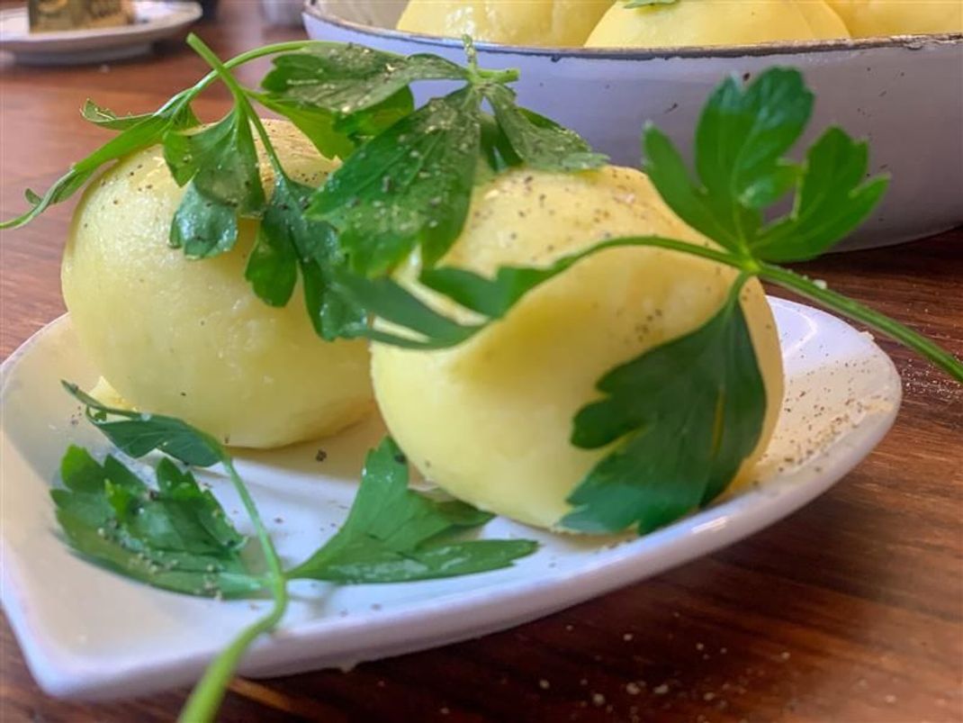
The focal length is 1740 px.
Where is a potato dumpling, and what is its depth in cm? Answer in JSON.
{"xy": [553, 338], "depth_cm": 28.6}
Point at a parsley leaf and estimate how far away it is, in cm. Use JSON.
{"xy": [403, 533], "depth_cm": 30.1}
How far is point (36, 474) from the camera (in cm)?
32.8
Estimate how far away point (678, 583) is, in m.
0.31
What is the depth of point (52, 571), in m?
0.29
